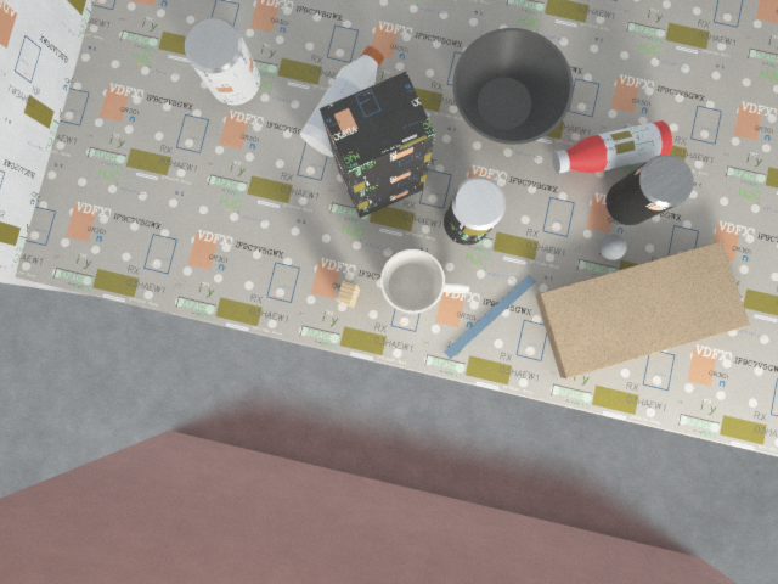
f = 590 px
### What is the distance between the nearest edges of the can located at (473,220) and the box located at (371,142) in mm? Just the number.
44

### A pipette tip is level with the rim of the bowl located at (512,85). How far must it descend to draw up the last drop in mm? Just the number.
59

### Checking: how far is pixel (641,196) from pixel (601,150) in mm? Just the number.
101

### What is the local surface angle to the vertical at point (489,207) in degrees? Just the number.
90

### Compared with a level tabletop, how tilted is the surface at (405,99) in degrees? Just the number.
0

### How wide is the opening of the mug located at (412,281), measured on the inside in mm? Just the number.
78

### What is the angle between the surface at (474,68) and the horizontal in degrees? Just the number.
57

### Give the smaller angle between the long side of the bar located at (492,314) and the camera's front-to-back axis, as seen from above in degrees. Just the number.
51

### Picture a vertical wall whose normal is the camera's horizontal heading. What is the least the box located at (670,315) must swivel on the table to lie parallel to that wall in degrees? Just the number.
16

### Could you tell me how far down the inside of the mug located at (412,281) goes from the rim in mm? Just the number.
63

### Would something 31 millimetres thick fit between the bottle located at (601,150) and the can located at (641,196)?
no

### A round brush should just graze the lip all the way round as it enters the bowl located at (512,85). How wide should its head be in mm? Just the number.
153

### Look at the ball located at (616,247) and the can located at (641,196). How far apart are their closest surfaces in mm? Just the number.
22

